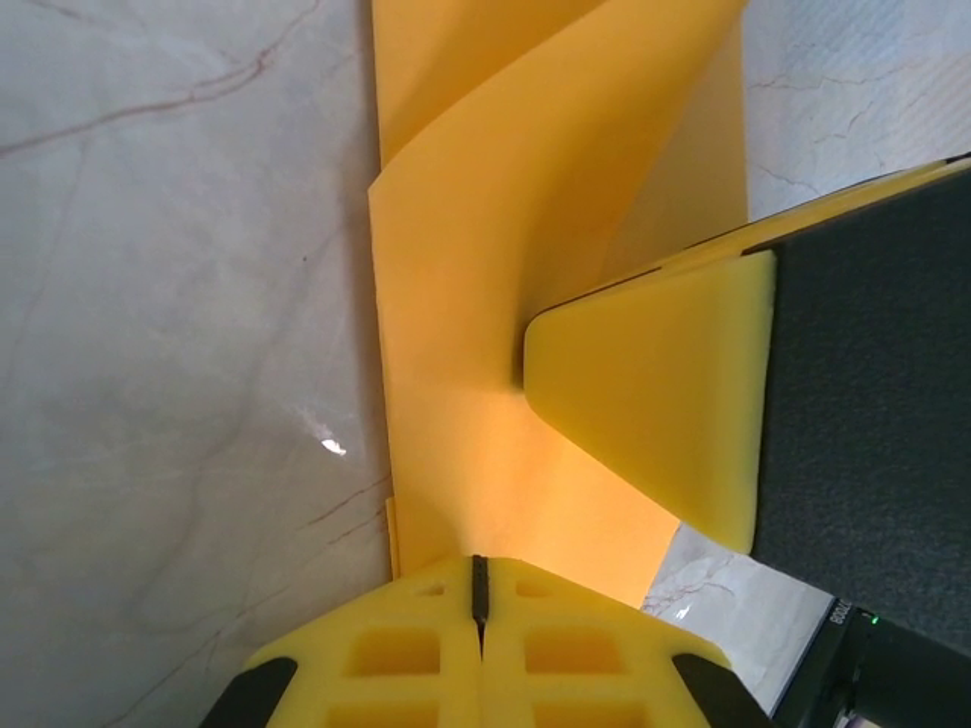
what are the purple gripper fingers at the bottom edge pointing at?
they're yellow, not purple, and point toward the folded sheet

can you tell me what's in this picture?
a folded orange-yellow sheet lies on a grey marbled surface, with yellow gripper fingers at the bottom and a black and yellow device reaching in from the right.

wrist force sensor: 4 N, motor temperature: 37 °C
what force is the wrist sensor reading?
4 N

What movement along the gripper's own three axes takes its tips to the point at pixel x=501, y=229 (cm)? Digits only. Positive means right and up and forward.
0.3, 5.2, 1.7

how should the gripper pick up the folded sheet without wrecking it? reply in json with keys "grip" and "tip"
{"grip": "light pinch", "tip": "grab a raised fold and lift slowly so it doesn't crease or tear"}

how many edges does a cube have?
a cube has 12 edges.

